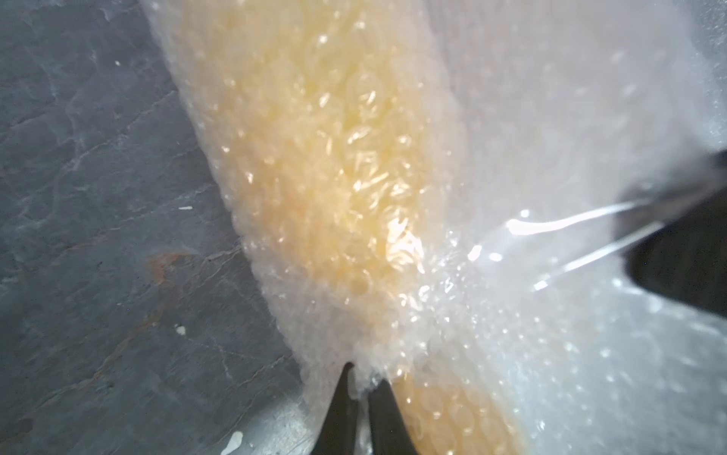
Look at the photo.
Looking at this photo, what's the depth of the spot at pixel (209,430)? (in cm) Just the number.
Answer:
10.9
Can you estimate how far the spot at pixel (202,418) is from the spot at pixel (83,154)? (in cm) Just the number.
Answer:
11.7
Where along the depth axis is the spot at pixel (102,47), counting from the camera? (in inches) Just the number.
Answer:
4.5
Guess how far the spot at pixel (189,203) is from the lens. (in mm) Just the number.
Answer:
118
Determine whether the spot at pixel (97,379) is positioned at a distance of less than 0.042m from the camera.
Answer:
Nope
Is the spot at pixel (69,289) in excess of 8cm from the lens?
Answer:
Yep
